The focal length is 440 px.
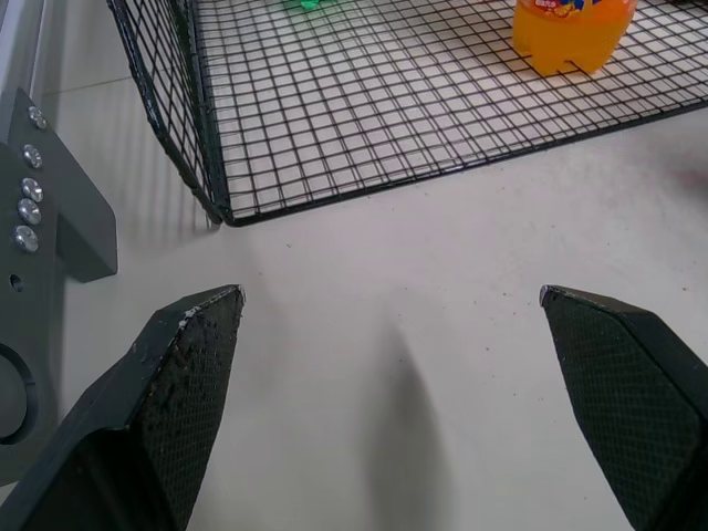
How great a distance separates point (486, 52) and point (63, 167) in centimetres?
24.5

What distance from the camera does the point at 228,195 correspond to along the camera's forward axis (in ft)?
0.70

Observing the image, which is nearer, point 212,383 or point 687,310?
point 212,383

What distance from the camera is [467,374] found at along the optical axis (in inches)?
5.84

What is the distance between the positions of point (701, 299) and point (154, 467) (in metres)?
0.18

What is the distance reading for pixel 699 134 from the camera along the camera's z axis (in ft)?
0.70

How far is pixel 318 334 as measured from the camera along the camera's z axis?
162 millimetres

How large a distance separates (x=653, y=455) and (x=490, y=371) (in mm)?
83

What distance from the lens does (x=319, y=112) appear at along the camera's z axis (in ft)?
0.82

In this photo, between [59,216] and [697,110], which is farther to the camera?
[697,110]

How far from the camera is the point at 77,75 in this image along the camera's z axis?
0.29 m

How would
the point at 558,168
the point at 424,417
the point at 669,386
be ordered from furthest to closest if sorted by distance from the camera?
the point at 558,168 → the point at 424,417 → the point at 669,386

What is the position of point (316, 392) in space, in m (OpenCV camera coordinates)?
(-0.013, 0.043, 0.149)

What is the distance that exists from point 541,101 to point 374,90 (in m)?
0.10

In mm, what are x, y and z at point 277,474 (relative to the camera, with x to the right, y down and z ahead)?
(-24, 64, 134)

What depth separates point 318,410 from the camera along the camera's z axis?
145mm

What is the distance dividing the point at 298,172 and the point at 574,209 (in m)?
0.13

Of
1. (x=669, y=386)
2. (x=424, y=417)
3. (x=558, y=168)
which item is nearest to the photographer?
(x=669, y=386)

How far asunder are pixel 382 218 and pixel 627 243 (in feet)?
0.33

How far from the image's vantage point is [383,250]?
7.23 inches

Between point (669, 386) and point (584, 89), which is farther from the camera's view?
point (584, 89)

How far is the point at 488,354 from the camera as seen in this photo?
152mm

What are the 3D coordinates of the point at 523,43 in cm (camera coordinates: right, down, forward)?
(10.2, -13.4, 25.9)
